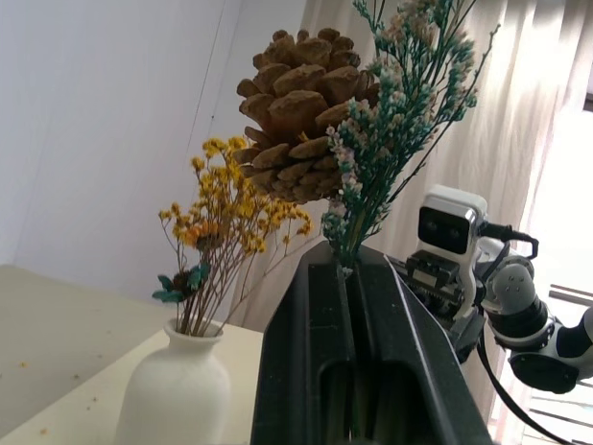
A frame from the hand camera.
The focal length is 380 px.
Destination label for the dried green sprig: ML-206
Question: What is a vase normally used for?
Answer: It is normally used to hold and display flowers.

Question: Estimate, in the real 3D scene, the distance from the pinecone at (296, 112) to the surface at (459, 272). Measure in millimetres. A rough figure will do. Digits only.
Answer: 232

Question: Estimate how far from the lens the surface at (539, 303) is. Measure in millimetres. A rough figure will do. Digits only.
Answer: 356

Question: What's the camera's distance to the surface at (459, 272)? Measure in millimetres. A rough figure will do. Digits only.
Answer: 287

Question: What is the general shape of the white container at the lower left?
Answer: Rounded with a narrow neck

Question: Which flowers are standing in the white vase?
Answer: The yellow ones

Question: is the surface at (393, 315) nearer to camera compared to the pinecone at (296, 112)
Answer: yep

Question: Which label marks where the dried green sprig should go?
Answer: The dried green sprig should go to the place labelled ML-206.

